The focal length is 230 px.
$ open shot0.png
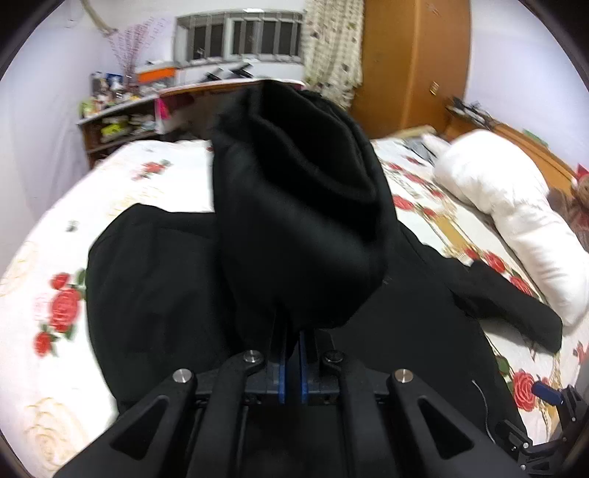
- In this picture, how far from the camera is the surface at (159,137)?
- roughly 111.9 centimeters
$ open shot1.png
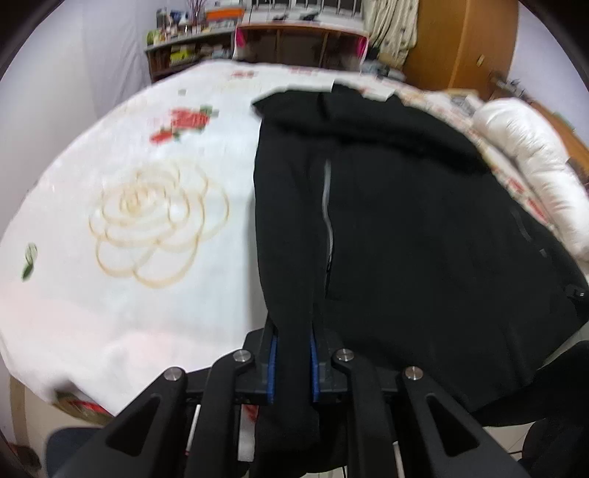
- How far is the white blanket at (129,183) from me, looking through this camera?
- roughly 24.5 centimeters
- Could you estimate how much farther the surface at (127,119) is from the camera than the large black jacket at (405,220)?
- roughly 10.3 centimeters
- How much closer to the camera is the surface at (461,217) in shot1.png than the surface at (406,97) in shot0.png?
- 74.0 centimeters
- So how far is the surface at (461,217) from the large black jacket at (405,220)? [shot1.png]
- roughly 11.3 centimeters
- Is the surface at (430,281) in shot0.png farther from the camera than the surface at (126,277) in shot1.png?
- yes
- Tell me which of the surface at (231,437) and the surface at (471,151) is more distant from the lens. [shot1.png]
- the surface at (471,151)
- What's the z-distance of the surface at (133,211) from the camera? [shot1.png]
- roughly 22.1 centimeters
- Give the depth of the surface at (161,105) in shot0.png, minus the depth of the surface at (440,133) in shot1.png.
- 53.1 centimeters
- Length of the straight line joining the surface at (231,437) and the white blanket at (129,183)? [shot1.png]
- roughly 32.5 centimeters
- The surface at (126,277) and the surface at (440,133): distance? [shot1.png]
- roughly 52.6 centimeters
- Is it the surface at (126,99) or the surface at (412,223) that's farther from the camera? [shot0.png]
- the surface at (126,99)
